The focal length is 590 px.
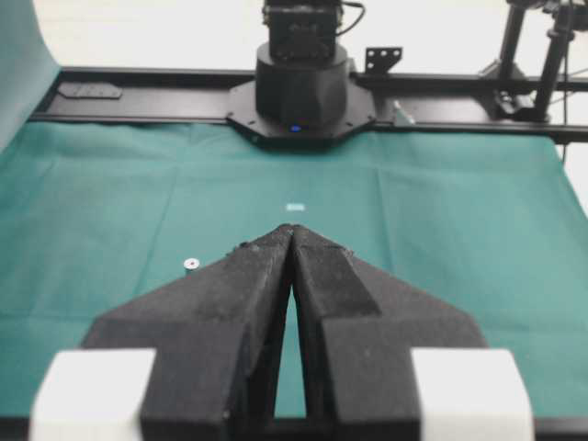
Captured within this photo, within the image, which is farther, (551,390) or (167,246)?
(167,246)

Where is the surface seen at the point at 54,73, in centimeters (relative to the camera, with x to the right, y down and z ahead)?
(-33.2, -20.7, 84.5)

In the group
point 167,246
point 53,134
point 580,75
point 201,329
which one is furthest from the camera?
point 580,75

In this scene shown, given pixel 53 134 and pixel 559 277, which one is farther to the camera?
pixel 53 134

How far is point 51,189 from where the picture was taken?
0.651 metres

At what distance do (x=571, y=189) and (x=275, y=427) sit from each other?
0.712 m

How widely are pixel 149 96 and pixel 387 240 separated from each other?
44.1cm

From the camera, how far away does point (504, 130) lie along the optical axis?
0.787m

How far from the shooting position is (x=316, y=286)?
80 millimetres

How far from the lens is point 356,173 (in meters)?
0.697

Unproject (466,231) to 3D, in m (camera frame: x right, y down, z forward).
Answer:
(0.192, 0.015, 0.615)

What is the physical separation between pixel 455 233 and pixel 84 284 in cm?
37.2

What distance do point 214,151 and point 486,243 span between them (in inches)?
13.39

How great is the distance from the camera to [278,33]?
71.4 cm

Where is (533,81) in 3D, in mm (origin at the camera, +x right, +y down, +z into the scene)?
(386, -210, 900)

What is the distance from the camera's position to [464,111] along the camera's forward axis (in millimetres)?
848

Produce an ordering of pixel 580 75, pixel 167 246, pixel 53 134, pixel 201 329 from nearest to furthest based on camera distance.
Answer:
pixel 201 329 < pixel 167 246 < pixel 53 134 < pixel 580 75

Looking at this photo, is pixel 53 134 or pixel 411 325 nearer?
pixel 411 325

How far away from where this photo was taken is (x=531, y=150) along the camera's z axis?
2.472ft

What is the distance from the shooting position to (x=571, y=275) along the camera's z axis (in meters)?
0.567

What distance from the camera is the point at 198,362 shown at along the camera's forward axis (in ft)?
0.188

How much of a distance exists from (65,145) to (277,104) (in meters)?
0.271

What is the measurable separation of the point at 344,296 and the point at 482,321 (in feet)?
1.572
